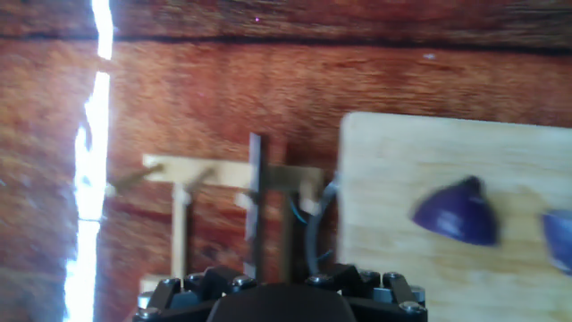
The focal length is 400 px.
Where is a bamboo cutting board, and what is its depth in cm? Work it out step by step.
Pixel: (407, 155)
Opposite edges: (340, 217), (538, 217)
Size in pixels = 538 - 340 = 198 px
Real size ≈ 17.1 cm
Distance = focal length * real size / size in pixels = 400 * 17.1 / 198 = 34.5 cm
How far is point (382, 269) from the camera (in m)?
0.357
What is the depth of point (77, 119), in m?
0.360
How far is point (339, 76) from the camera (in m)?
0.356
